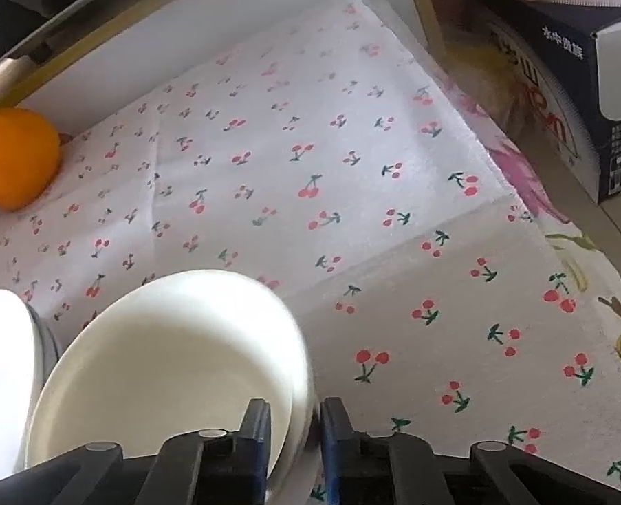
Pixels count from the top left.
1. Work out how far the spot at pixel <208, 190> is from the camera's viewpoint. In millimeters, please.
319
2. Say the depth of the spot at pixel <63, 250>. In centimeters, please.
35.2
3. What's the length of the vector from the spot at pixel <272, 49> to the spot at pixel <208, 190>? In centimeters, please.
16.9
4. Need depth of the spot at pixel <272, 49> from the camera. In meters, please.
0.415
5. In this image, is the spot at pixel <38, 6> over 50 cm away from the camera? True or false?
False.
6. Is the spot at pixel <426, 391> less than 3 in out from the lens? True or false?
False.
